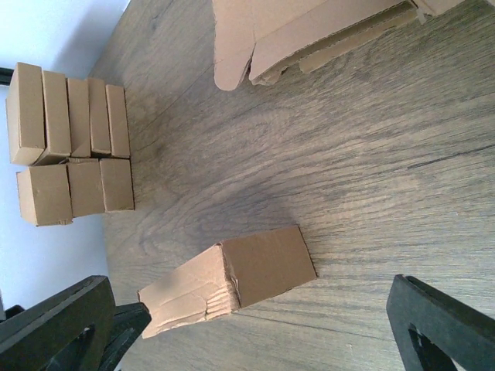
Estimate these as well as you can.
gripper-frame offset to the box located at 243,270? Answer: left: 0.2 inches; down: 3.1 inches; forward: 4.1 inches
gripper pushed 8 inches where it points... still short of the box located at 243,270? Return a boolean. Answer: false
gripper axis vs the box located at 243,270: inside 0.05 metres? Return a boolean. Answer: false
